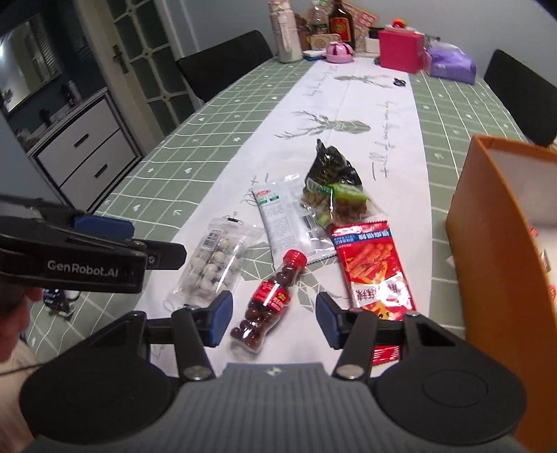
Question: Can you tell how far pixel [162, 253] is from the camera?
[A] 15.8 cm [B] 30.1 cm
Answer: A

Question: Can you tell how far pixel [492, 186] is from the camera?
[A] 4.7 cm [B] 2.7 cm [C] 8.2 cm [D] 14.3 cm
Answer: D

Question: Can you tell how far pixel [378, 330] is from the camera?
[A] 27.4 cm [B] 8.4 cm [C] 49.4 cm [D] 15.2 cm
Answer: B

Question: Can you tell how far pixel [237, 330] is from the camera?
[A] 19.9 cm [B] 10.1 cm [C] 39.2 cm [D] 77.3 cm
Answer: A

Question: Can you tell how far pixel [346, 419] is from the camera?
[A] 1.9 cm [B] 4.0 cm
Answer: B

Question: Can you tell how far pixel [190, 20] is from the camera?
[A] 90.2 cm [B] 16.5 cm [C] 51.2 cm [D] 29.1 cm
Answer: A

